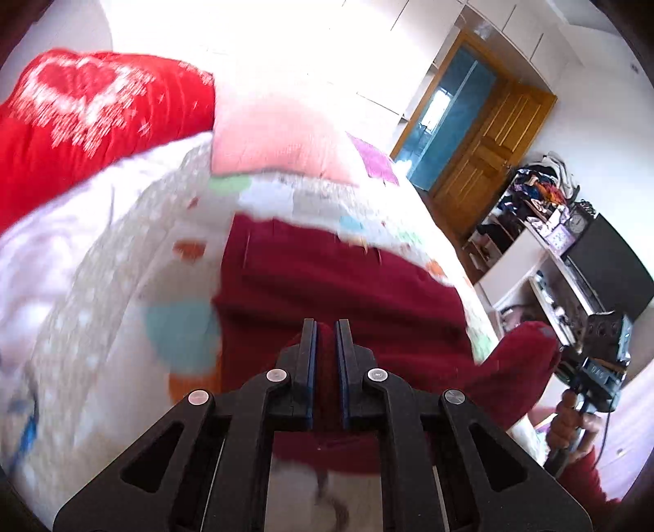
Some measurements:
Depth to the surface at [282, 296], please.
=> 280mm
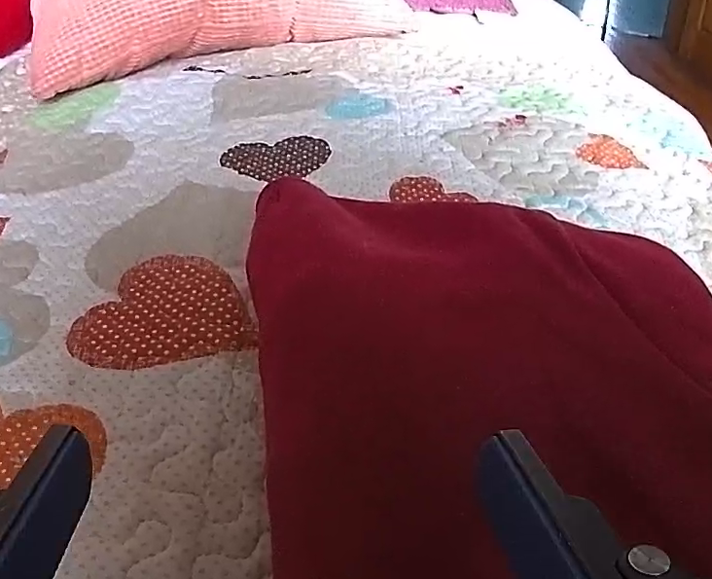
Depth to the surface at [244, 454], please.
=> 228mm
